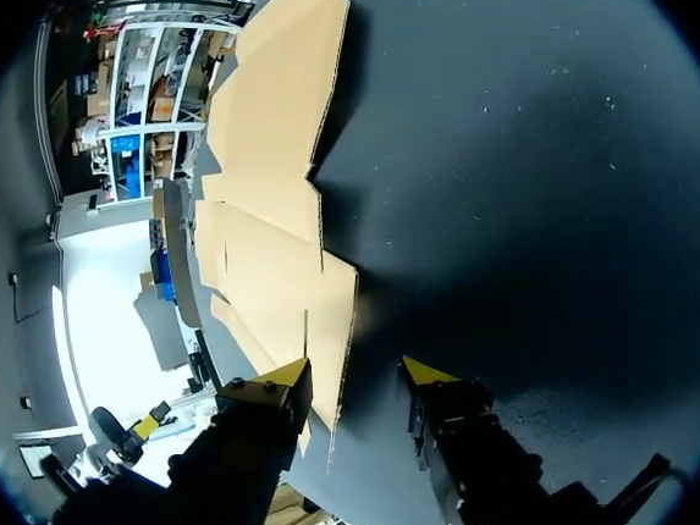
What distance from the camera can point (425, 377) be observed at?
84 mm

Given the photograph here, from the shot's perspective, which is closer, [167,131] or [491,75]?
[491,75]

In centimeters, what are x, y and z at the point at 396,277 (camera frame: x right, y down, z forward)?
(2.0, 0.7, 11.2)

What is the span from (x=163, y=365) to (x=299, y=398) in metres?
3.168

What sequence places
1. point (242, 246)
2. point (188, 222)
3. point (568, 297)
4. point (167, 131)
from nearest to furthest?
1. point (568, 297)
2. point (242, 246)
3. point (188, 222)
4. point (167, 131)

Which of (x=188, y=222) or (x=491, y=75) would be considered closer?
(x=491, y=75)

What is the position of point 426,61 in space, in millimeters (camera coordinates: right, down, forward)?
(31, -84, 80)

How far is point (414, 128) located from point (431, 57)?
35mm

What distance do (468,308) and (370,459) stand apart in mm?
145

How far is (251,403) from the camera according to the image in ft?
0.226

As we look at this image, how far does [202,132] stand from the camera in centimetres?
215.7

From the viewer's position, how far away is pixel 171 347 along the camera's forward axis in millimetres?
2297

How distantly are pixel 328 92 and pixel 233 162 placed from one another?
0.549ft

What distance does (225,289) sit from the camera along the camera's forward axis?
335 mm

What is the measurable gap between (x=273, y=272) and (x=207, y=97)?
2.902 metres

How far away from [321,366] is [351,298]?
68 millimetres

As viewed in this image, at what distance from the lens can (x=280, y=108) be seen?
16.4cm

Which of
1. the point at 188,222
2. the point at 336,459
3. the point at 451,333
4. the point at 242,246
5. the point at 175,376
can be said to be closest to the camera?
the point at 451,333

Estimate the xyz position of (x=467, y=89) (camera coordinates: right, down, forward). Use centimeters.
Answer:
(4.2, -6.4, 7.2)

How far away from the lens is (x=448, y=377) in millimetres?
84

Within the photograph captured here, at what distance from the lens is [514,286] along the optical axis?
7.3 cm

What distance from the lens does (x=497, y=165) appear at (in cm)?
7.1
